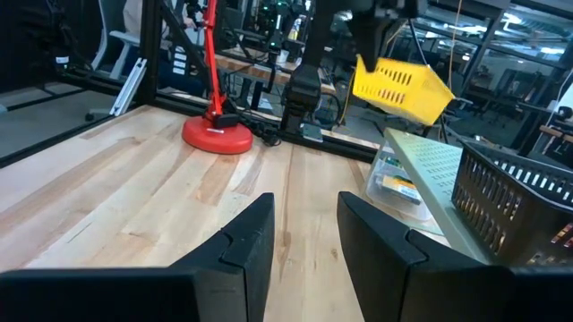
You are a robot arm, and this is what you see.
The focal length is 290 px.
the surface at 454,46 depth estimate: 4013 mm
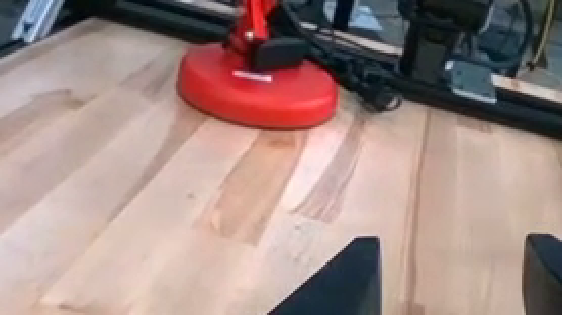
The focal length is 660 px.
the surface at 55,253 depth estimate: 393 mm
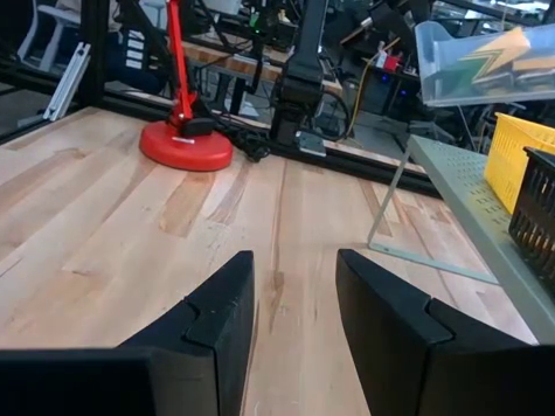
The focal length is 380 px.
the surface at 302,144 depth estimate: 728 mm
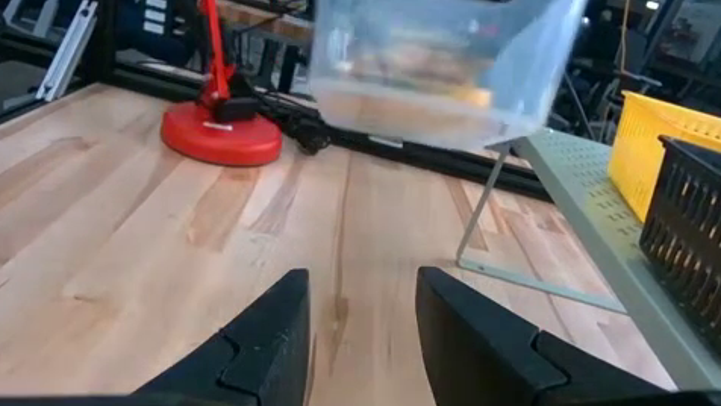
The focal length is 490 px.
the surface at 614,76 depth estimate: 4002 mm
